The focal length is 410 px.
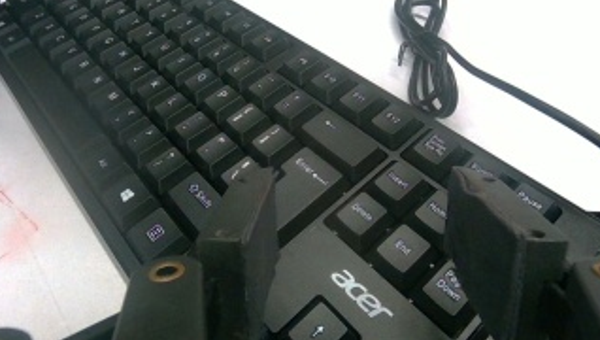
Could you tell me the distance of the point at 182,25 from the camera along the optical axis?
9.24 inches

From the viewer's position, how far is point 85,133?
19.4 centimetres

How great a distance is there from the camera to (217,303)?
0.241 ft

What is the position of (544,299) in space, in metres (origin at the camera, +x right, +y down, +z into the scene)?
(0.043, 0.023, 0.068)

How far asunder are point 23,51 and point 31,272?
0.142 m

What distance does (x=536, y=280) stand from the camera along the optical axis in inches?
2.67

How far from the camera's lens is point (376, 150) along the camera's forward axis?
0.520 ft

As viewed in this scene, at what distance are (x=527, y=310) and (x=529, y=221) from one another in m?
0.016

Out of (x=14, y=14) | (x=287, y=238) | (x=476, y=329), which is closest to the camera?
(x=476, y=329)

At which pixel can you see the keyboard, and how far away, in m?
(161, 72), 0.217 m

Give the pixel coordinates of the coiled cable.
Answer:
[427, 36]

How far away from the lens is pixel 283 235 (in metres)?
0.145

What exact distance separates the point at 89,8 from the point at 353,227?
0.238 metres

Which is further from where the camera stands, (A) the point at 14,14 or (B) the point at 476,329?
(A) the point at 14,14

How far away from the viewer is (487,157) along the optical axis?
15.0cm

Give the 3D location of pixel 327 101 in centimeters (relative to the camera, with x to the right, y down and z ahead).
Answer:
(1.2, -3.0, 18.1)

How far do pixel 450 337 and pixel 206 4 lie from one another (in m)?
0.218

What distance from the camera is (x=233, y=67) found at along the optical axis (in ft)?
0.665

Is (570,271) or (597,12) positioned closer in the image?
(570,271)
